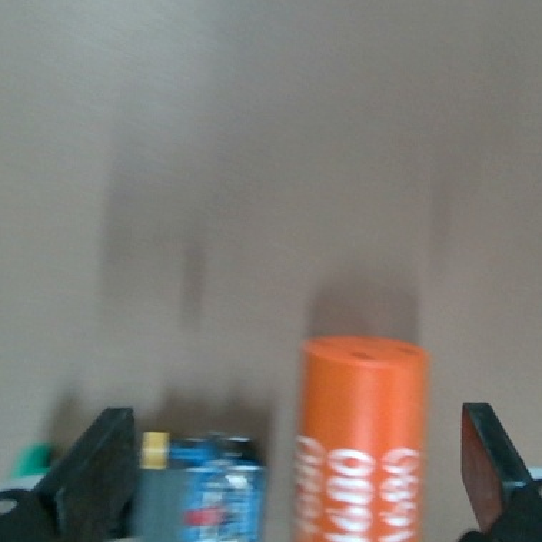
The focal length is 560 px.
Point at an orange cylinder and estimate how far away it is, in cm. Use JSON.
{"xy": [358, 466], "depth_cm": 18.3}
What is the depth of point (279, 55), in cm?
22.0
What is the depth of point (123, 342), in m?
0.204
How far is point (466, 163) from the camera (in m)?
0.236
